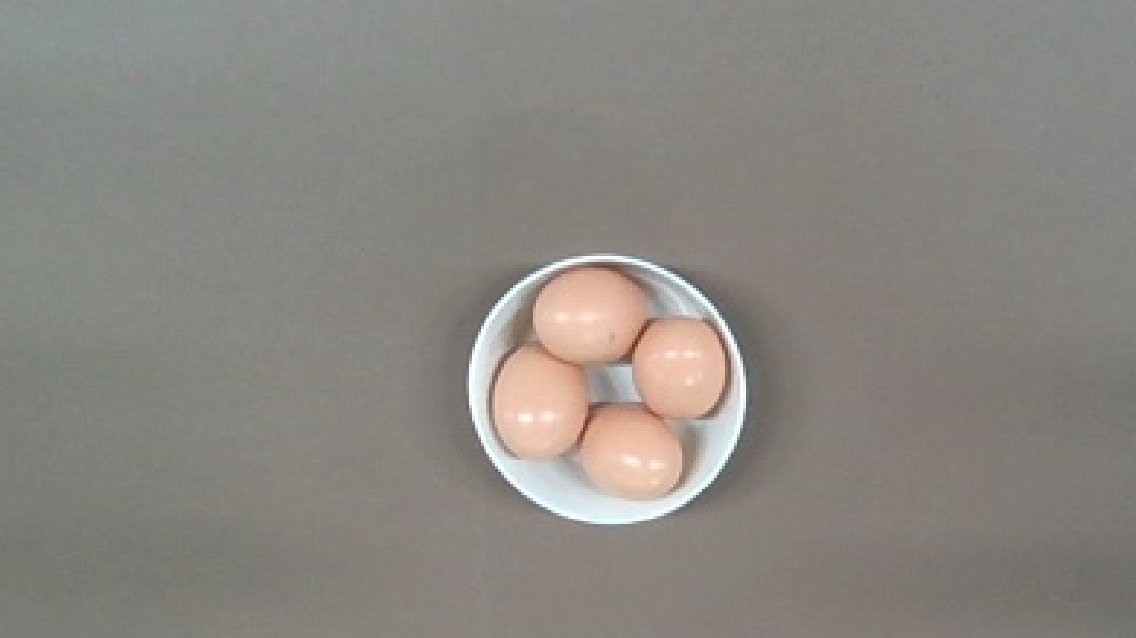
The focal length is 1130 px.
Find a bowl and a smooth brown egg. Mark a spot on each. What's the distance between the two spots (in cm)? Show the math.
Bowl: pixel (557, 485), depth ~ 50.8 cm
Smooth brown egg: pixel (537, 397), depth ~ 48.8 cm
Offset across the image ~ 3.8 cm
Depth offset = 50.8 - 48.8 = 2.0 cm
Distance = sqrt(offset across the image**2 + depth offset**2) = sqrt(3.8**2 + 2.0**2) = 4.3 cm
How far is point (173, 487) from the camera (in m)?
0.56
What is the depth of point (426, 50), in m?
0.48
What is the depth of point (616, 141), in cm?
49.6
